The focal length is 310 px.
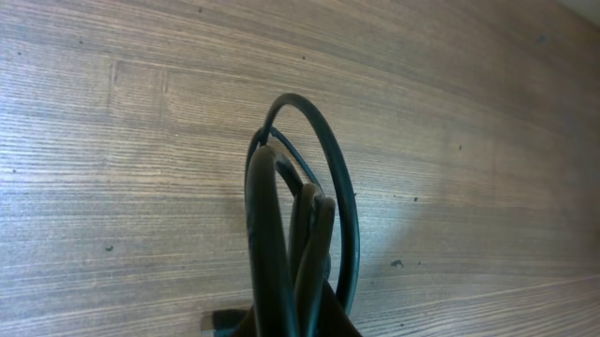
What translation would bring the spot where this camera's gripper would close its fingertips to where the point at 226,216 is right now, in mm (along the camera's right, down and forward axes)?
(-62, 7, 165)

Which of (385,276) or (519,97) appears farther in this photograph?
(519,97)

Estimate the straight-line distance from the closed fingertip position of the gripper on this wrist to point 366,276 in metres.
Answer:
0.25

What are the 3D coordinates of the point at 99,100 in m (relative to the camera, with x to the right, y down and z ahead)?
(-0.149, -0.051, 0.223)

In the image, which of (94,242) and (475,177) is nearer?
(94,242)

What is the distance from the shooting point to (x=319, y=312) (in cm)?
6.3

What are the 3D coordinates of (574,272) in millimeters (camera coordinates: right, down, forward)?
(478, 181, 525)

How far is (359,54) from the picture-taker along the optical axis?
339 millimetres

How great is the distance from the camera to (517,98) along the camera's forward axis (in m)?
0.48

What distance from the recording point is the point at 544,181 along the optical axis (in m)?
0.50

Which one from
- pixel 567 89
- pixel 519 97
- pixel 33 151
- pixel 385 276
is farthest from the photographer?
pixel 567 89

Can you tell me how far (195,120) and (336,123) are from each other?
14.0 centimetres

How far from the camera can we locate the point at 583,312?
1.740 feet

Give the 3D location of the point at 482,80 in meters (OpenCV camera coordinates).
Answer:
(0.265, -0.130, 0.440)

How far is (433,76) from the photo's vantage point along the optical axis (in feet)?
1.29

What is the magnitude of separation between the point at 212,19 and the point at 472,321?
0.47m

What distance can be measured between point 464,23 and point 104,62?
0.45 m

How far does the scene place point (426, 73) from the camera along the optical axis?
0.39m

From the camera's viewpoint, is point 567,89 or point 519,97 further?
point 567,89

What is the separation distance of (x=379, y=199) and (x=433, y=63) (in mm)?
202

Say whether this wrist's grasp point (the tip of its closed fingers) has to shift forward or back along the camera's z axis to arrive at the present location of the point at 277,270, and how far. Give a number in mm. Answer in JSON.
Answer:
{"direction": "back", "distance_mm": 30}

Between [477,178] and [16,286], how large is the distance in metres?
0.49

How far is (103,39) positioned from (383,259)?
12.97 inches

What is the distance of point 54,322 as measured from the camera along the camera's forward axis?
0.20 metres

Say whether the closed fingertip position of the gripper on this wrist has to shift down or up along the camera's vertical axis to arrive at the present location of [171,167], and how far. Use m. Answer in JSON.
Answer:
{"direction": "up", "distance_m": 0.036}

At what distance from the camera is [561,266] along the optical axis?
507mm

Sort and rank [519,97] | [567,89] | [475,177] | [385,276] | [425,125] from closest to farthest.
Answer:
[385,276], [425,125], [475,177], [519,97], [567,89]
